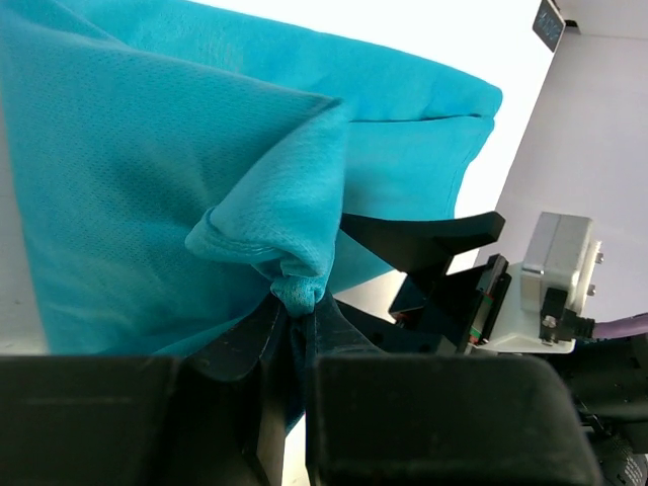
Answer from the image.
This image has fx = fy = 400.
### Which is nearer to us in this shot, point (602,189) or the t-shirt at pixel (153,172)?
the t-shirt at pixel (153,172)

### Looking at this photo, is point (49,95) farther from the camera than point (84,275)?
no

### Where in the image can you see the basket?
not in this picture

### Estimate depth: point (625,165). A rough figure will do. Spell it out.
fifty-five centimetres

